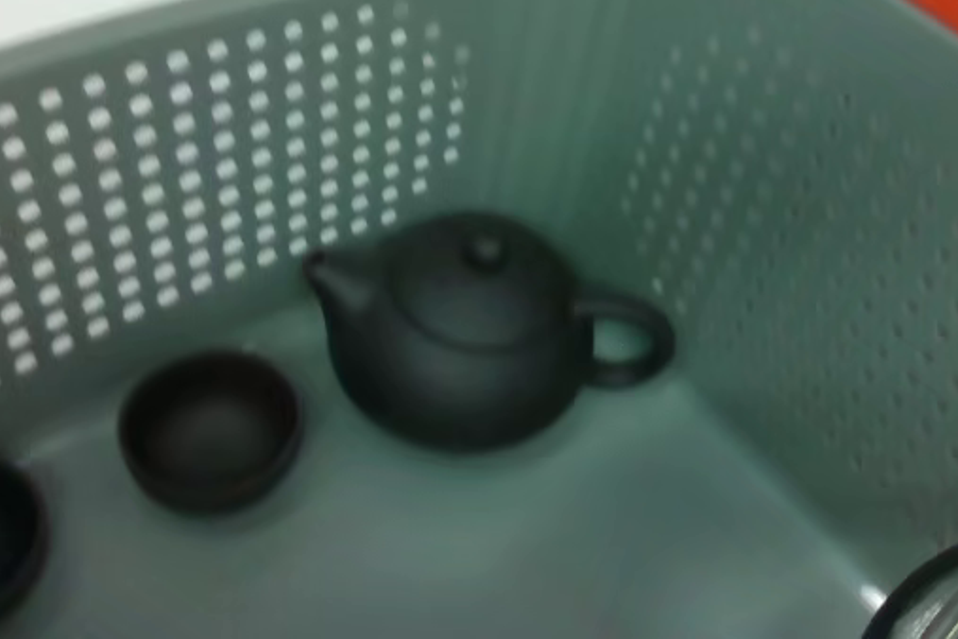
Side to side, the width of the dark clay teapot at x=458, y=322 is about 8.8 centimetres.
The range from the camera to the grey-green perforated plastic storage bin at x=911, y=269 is 29.5 centimetres.
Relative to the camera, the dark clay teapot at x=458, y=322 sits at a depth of 32.8 centimetres.
